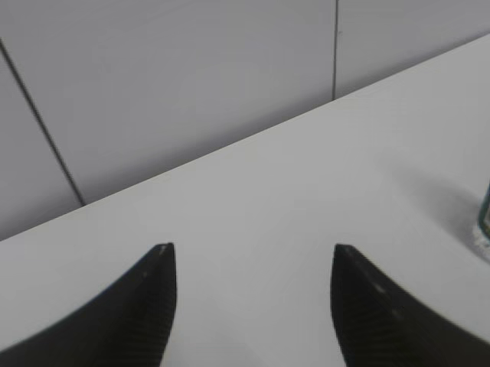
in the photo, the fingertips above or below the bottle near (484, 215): below
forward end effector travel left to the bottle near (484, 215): 189 millimeters
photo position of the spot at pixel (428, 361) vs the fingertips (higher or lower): lower
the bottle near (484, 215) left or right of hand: right
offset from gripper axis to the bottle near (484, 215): 200 millimeters to the right and 79 millimeters down
